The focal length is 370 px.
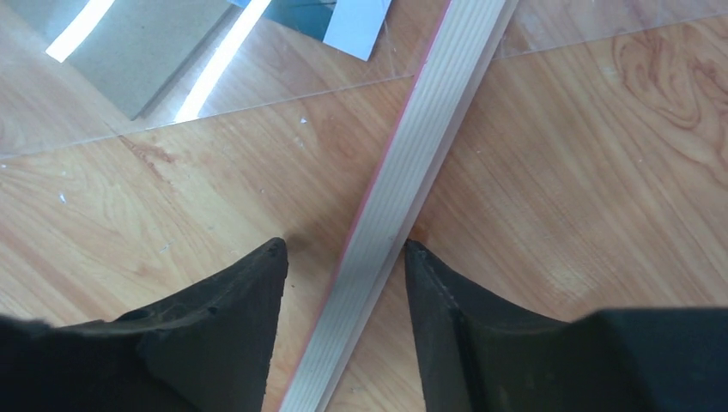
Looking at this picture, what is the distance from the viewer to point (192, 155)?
14.3 cm

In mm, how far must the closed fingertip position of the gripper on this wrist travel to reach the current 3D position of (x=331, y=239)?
7

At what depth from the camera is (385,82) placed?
0.13 m

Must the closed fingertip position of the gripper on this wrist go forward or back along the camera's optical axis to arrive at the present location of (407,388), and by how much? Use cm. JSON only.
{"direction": "forward", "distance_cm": 2.3}

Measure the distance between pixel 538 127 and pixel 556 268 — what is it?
59 mm

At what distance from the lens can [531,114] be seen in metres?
0.13

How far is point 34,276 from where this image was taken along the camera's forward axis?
0.16 meters

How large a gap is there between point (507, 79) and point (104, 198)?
16.4 cm

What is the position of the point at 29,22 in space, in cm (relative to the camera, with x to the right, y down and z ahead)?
(-11.7, -6.4, 13.0)

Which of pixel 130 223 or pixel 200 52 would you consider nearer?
pixel 200 52

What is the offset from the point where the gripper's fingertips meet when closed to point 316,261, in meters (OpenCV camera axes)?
(-0.012, 0.006, 0.005)

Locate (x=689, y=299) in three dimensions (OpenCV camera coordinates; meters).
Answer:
(0.138, 0.040, 0.152)

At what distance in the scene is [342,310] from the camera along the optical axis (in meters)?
0.14

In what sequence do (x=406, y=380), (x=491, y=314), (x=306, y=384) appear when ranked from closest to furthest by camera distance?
(x=491, y=314), (x=306, y=384), (x=406, y=380)

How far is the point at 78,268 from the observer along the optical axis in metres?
0.16

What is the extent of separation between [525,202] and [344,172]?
0.07 metres

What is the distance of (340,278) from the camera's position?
0.444 feet

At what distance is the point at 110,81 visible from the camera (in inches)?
5.29

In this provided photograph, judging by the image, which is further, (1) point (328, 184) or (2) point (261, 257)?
(1) point (328, 184)

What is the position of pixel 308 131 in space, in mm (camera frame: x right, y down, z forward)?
(-19, -27, 138)

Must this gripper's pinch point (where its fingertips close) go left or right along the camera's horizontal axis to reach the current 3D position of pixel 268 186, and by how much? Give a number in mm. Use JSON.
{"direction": "left", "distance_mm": 30}

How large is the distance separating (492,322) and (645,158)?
11.4 centimetres

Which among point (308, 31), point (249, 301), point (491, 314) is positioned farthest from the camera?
point (308, 31)

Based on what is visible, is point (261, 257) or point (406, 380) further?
point (406, 380)

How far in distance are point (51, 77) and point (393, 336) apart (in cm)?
17.0

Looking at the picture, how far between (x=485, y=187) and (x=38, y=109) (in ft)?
0.57

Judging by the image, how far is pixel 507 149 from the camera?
0.14 meters
